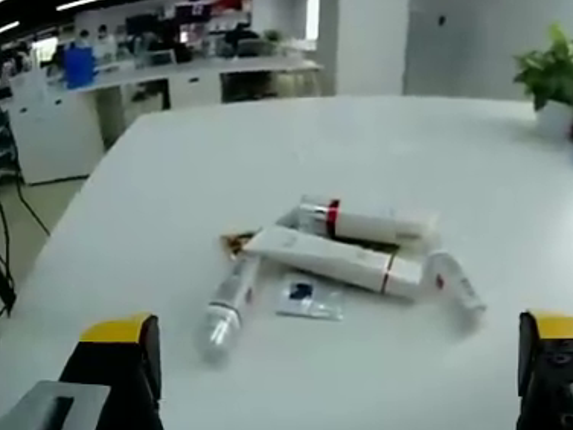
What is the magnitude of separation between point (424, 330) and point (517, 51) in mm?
2791

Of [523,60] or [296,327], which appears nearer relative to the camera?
[296,327]

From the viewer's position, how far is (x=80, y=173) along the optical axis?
2.325m

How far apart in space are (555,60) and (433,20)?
2660 millimetres

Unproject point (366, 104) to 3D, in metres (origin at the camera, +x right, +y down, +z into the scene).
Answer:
(0.278, -0.388, 1.062)

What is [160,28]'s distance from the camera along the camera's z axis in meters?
4.341

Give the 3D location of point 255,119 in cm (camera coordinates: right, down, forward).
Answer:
(-9.3, -27.0, 89.4)

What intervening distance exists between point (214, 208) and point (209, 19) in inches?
196.09

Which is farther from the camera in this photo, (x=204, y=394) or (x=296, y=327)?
(x=296, y=327)

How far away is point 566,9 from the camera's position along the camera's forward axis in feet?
4.310

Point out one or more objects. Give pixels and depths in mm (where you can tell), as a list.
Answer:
- large white oval worktop [314,415]: 210 mm
- red band [332,217]

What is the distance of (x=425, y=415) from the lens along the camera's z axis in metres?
0.195

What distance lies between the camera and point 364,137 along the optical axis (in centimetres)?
73.9

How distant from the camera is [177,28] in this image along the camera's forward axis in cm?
424.0

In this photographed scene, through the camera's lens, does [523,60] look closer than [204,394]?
No

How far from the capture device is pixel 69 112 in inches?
81.10

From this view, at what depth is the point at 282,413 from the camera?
212mm

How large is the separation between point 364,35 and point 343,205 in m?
2.669
